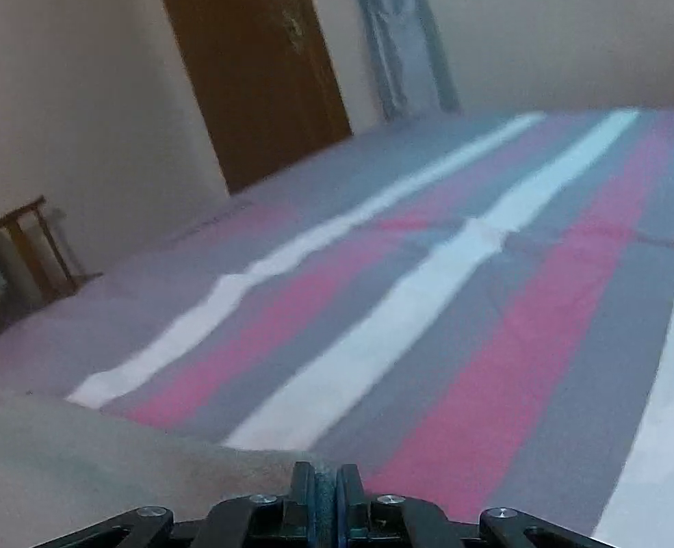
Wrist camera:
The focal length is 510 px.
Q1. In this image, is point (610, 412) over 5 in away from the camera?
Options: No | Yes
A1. Yes

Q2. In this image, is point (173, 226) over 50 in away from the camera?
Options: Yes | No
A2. Yes

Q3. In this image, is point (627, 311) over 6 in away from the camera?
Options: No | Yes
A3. Yes

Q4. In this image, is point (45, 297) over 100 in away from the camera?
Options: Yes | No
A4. No

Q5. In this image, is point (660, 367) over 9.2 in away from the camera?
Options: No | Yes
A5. No

